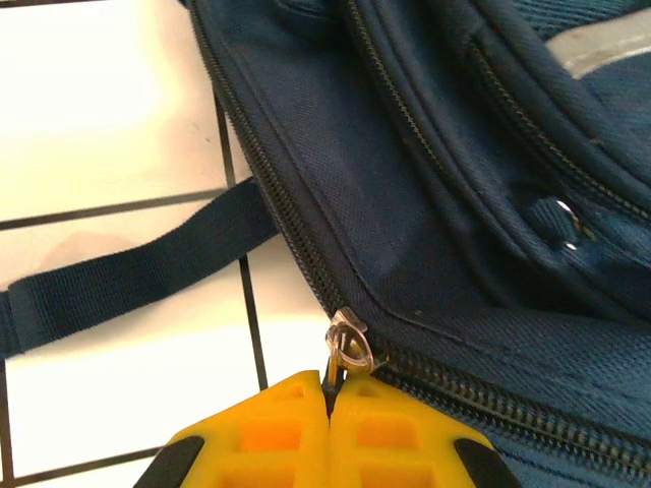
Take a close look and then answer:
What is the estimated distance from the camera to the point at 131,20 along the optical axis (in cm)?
18.2

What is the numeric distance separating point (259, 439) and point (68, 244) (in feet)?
0.45

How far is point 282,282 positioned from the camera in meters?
0.17

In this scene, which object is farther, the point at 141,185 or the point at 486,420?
the point at 141,185

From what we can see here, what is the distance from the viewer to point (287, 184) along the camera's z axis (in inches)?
4.35

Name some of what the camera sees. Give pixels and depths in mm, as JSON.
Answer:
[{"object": "loose strap", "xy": [131, 273], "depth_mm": 163}]

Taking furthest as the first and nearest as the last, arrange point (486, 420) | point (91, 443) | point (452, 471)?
1. point (91, 443)
2. point (486, 420)
3. point (452, 471)

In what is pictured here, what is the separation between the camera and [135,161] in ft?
0.57

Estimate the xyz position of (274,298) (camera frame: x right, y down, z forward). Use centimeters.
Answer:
(-2.1, 2.2, 17.0)

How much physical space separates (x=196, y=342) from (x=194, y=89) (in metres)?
0.11

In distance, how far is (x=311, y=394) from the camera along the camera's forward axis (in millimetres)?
79

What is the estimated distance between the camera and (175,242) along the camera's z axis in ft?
0.55

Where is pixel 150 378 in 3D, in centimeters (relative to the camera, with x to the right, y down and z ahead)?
(-7.0, 5.3, 16.1)

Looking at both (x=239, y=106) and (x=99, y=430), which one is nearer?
(x=239, y=106)

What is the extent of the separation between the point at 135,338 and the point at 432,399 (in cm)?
12.6

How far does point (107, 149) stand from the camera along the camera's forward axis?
0.565ft

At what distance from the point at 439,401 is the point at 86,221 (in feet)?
0.51

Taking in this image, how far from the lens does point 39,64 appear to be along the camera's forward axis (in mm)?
175
